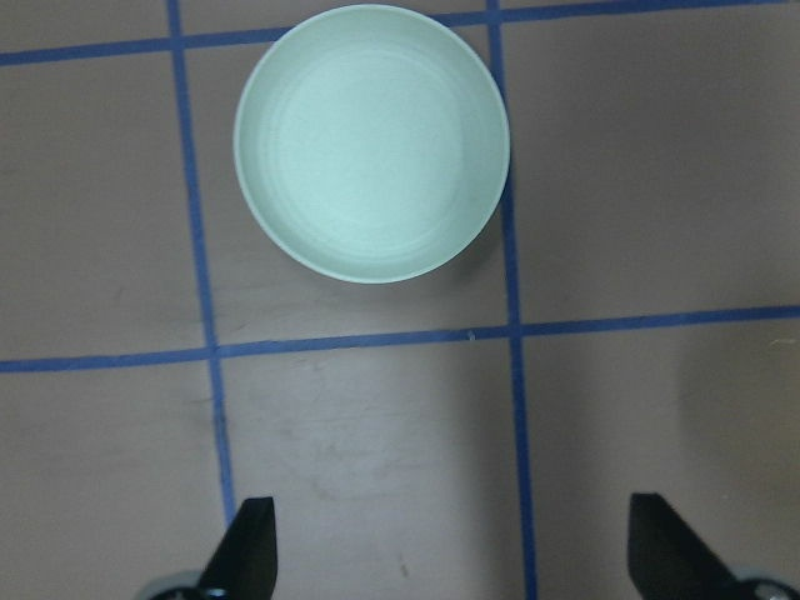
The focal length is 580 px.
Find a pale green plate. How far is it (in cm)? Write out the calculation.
Location: (370, 136)
Edge pixels: (273, 46), (469, 242)
Size in pixels = sqrt((469 - 273)**2 + (242 - 46)**2) = 277 px
Real size ~ 20.2 cm
Distance from the camera = focal length * real size / size in pixels = 580 * 20.2 / 277 = 42.3 cm
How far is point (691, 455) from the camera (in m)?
0.466
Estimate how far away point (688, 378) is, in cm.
46.0
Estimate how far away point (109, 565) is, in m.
0.486
